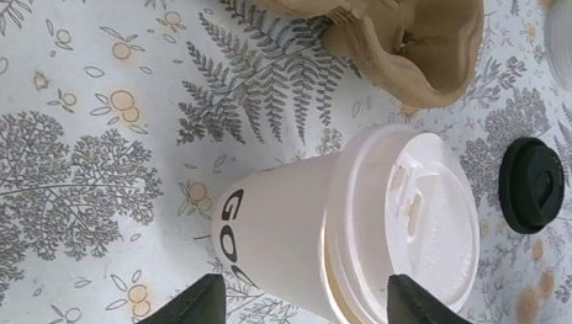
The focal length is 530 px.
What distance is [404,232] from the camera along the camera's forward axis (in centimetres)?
20.3

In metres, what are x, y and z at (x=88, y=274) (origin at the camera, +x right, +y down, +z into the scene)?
(-0.094, 0.054, 0.253)

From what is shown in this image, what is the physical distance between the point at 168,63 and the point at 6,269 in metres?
0.125

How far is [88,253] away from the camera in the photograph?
0.254 metres

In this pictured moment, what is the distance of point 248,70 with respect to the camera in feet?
1.023

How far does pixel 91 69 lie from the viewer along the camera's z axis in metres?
0.261

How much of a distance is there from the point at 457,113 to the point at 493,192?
0.082 m

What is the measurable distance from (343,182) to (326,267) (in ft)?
0.106

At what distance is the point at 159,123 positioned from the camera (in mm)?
279

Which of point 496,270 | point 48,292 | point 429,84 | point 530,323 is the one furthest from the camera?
point 530,323

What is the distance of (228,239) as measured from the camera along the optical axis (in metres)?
0.272

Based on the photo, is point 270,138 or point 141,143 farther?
point 270,138

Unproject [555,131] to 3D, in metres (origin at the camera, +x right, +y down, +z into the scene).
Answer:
(0.270, -0.031, 0.519)

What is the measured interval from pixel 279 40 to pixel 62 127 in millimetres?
136

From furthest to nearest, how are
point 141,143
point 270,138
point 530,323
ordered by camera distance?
point 530,323 > point 270,138 > point 141,143

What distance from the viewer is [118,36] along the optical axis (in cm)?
26.9

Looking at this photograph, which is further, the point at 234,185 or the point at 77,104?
the point at 234,185

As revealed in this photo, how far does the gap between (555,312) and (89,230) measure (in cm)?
46.3

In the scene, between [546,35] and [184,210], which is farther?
[546,35]

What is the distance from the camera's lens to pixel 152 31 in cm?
28.0

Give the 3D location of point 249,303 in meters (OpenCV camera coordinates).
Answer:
(-0.021, 0.083, 0.304)

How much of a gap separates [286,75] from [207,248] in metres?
0.114

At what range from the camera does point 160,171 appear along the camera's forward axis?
278 millimetres
